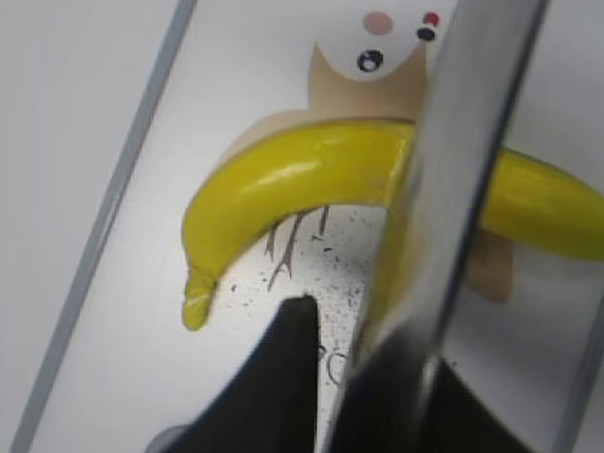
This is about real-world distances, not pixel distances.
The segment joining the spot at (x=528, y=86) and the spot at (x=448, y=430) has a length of 247 millimetres.
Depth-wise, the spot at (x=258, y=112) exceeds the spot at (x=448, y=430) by 227 millimetres.
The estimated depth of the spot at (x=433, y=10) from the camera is 297 millimetres.
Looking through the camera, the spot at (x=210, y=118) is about 310 millimetres away.
